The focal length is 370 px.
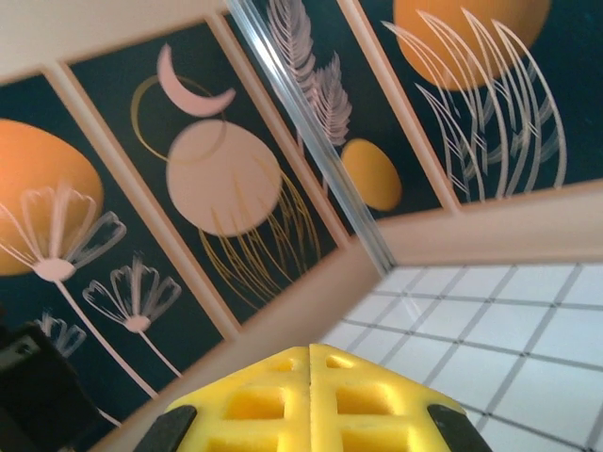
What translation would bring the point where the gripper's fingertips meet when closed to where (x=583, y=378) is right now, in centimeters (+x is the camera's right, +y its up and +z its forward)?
(30.5, -12.7, 30.8)

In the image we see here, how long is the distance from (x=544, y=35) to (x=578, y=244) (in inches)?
12.77

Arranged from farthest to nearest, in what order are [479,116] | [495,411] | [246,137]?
[246,137], [479,116], [495,411]

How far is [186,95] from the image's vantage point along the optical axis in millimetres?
781

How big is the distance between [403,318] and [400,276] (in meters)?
0.180

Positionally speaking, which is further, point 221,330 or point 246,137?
point 246,137

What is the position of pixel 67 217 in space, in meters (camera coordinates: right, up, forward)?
(-0.415, 0.021, 0.655)

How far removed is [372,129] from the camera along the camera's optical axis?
31.20 inches

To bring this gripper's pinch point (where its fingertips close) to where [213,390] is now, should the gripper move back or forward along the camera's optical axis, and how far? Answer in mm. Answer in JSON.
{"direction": "back", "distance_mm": 23}

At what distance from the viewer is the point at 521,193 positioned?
2.043 feet

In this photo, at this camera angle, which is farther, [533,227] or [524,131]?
[533,227]

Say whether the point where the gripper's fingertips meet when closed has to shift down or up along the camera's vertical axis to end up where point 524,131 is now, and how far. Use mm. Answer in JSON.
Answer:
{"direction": "up", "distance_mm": 186}

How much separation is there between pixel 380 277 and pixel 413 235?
0.165 metres

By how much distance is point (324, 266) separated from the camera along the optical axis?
35.72 inches

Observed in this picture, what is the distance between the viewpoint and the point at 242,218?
821 millimetres

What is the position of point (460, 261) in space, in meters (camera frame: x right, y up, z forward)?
(0.341, -0.067, 0.796)

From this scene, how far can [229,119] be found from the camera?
0.825m

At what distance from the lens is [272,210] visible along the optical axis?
0.858 metres

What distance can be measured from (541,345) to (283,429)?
0.527 meters

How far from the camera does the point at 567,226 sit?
1.948 feet

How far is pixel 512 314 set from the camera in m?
0.548

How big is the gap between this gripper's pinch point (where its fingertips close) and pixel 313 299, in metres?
0.799

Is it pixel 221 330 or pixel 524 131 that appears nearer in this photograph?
pixel 524 131

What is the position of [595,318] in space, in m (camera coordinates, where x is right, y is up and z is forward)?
(0.369, -0.111, 0.461)

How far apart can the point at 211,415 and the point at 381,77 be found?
0.741m

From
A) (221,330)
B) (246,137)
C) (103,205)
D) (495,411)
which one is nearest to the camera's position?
(495,411)

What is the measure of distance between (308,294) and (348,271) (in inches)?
4.95
